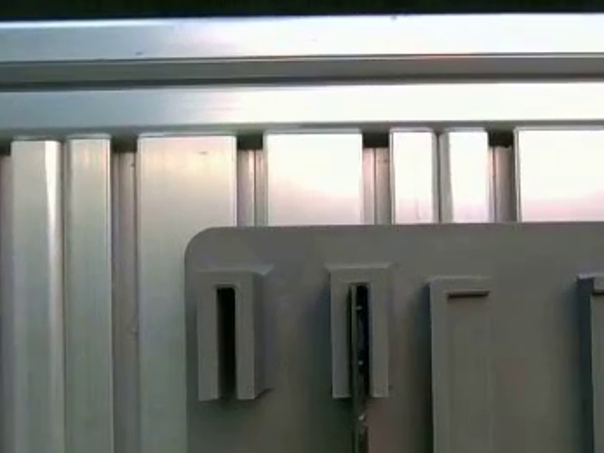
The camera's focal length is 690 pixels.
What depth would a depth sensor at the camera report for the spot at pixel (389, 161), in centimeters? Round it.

22 cm

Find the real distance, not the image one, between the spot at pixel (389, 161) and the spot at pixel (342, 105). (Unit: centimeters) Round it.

2 cm

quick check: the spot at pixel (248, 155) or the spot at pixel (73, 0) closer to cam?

The spot at pixel (248, 155)

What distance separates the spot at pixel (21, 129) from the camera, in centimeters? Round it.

23 cm

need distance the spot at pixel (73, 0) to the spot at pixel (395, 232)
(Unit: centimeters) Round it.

102 cm

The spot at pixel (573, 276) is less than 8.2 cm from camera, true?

No

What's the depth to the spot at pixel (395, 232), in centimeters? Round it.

21 cm

